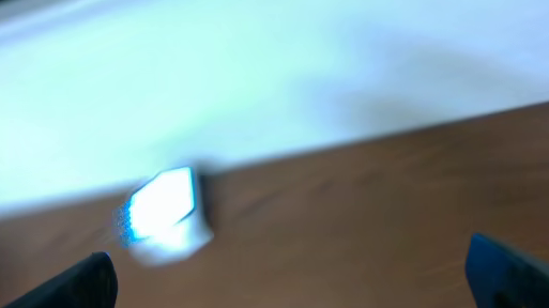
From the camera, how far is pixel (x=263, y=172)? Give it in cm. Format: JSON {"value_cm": 63.7}
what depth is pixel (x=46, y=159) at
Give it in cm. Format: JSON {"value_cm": 64.2}
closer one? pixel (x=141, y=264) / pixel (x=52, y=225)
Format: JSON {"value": "pixel (x=141, y=264)"}
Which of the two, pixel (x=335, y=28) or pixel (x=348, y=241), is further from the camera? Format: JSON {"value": "pixel (x=348, y=241)"}
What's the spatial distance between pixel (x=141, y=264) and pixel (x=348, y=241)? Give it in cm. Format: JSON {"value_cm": 35.8}
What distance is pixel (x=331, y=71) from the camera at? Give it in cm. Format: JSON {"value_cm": 47.8}
